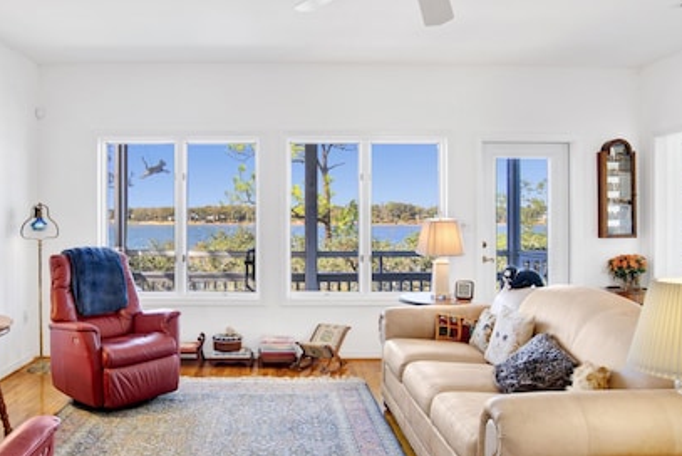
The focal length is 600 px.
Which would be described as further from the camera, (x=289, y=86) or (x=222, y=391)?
(x=289, y=86)

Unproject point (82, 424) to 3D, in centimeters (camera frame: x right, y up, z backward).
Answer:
(-158, -121, -354)

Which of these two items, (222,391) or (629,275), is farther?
(629,275)

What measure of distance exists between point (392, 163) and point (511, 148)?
112cm

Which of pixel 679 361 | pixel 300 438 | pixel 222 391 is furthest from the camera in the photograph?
pixel 222 391

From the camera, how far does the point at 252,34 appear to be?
447 cm

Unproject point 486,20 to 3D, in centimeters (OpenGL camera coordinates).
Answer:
(102, 147, -436)

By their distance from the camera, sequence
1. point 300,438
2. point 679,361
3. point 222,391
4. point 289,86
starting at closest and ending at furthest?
1. point 679,361
2. point 300,438
3. point 222,391
4. point 289,86

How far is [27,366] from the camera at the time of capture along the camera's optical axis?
16.0ft

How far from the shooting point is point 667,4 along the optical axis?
416 centimetres

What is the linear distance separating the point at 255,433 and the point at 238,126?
287 centimetres

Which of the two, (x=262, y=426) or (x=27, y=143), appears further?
(x=27, y=143)

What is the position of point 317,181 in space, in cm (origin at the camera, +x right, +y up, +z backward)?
(-23, 43, -562)

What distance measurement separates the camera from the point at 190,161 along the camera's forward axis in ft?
18.1

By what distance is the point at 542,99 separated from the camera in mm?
5733

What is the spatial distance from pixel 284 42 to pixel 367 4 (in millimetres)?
1026

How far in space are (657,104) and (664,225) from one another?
1078mm

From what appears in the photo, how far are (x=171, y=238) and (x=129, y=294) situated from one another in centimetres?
118

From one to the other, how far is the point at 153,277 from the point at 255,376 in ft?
4.83

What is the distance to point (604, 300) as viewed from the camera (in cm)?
303

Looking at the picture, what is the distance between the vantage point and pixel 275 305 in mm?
5491

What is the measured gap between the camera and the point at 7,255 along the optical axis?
467 cm

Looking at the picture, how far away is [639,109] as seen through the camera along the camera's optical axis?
586 cm
